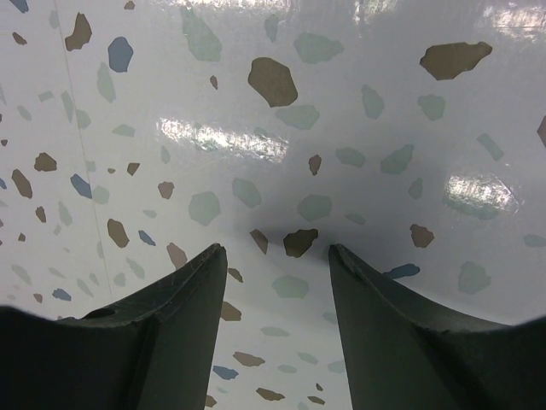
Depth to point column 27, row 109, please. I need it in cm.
approximately 17.5 centimetres
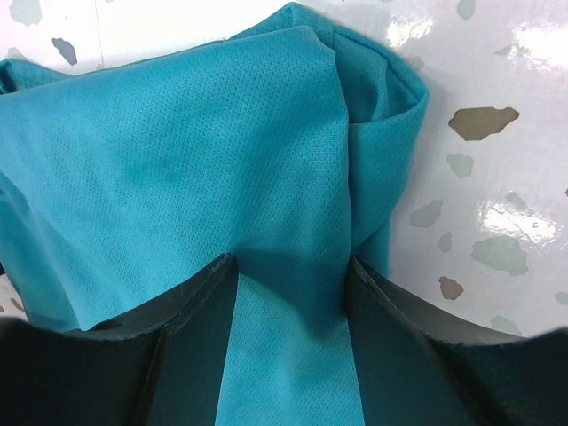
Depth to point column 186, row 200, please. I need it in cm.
approximately 14.4 centimetres
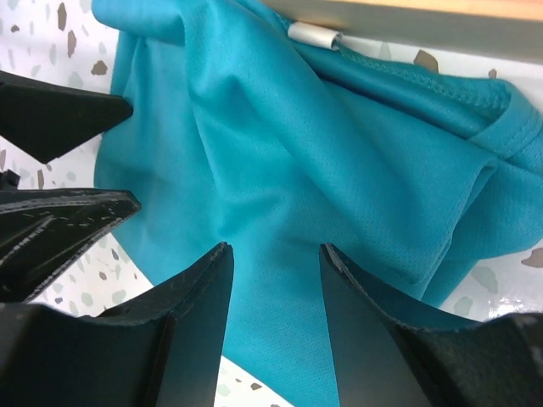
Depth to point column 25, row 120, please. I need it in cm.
approximately 20.7 centimetres
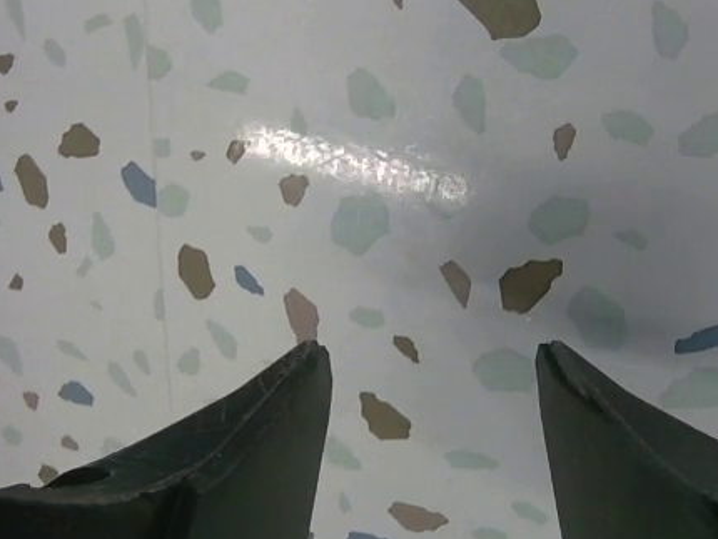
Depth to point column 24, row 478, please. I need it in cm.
approximately 32.2 centimetres
